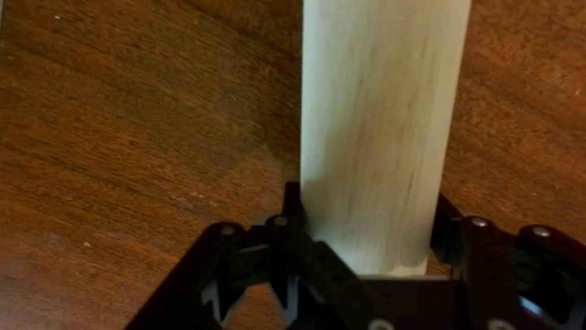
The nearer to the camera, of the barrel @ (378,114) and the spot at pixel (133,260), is the barrel @ (378,114).
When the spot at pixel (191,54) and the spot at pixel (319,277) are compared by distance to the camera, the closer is the spot at pixel (319,277).
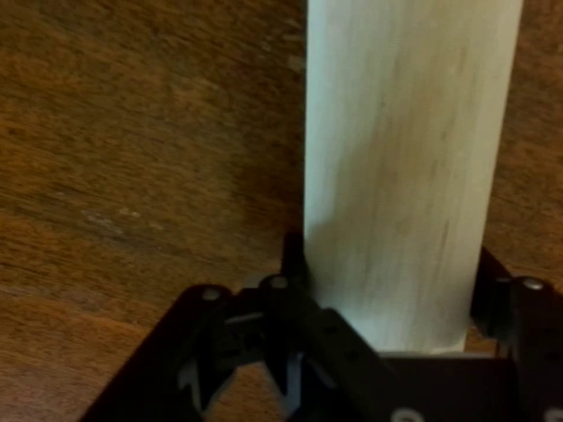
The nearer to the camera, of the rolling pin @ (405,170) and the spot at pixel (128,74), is the rolling pin @ (405,170).
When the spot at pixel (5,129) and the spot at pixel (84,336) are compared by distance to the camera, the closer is the spot at pixel (5,129).
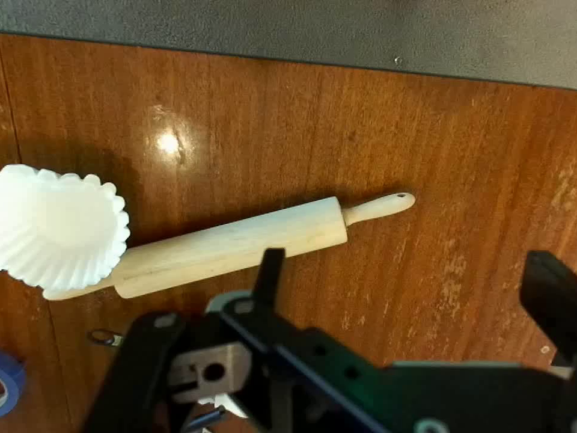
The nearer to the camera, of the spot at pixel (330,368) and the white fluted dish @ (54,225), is the spot at pixel (330,368).
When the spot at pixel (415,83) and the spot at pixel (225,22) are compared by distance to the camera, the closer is the spot at pixel (415,83).
